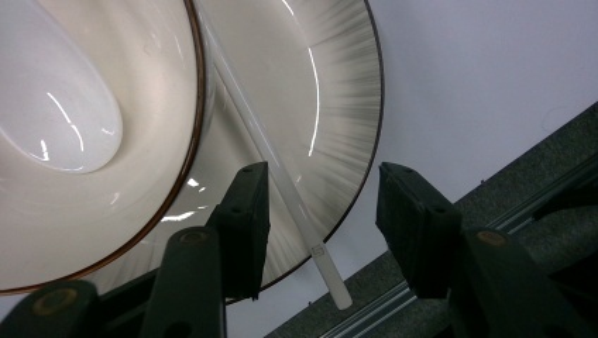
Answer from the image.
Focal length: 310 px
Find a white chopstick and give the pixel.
(282, 185)

